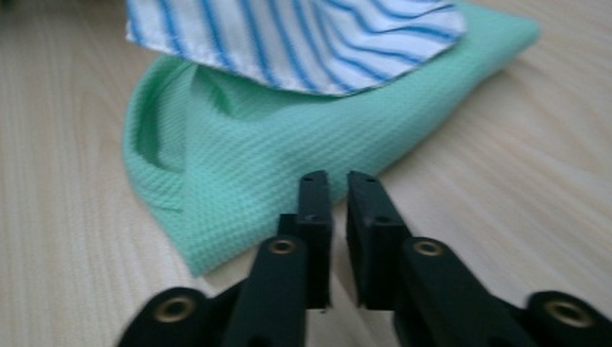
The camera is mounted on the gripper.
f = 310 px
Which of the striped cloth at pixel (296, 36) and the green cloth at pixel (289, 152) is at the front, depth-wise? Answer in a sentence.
Between the striped cloth at pixel (296, 36) and the green cloth at pixel (289, 152), the lens is nearest to the green cloth.
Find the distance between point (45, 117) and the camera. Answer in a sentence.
From where the picture was taken, point (45, 117) is about 17.7 cm away.
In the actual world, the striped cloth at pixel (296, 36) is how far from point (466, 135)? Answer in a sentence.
Going straight from the striped cloth at pixel (296, 36) to point (466, 135) covers 8.6 cm.
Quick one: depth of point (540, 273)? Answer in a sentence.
The range from the camera to point (540, 273) is 10.8 cm.
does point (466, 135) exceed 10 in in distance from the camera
no
